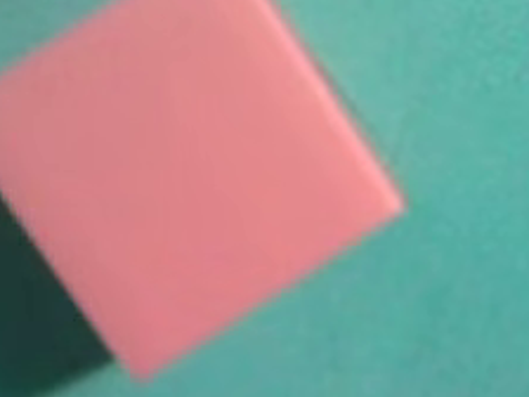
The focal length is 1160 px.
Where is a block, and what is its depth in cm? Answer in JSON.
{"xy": [173, 150], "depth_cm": 10.3}
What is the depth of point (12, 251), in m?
0.132
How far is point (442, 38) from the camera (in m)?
0.133
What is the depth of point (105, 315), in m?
0.104
